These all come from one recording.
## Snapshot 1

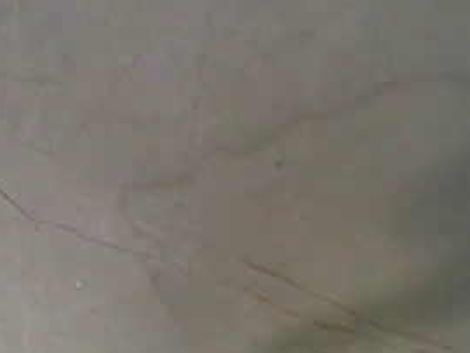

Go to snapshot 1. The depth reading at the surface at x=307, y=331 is 10 cm.
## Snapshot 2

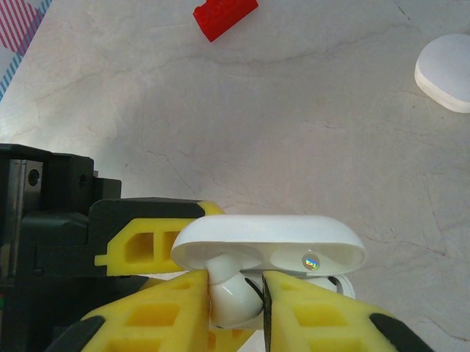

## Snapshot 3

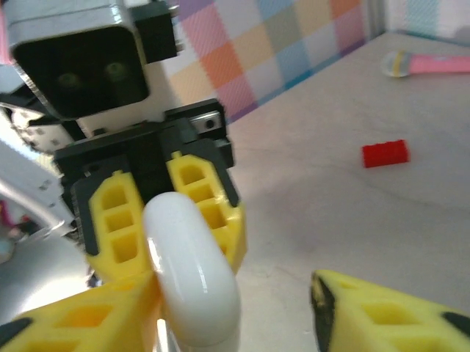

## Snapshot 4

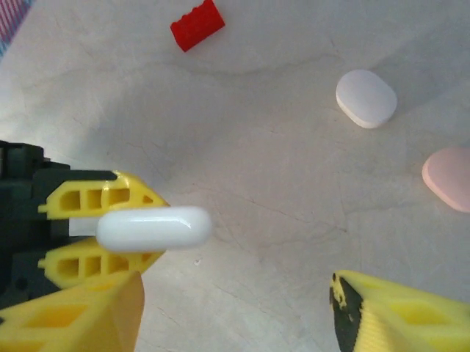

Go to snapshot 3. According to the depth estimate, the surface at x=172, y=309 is 8 cm from the camera.
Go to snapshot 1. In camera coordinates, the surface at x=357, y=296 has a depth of 10 cm.
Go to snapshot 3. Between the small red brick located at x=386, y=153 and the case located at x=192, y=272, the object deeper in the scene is the small red brick.
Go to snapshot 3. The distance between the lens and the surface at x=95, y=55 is 10 cm.
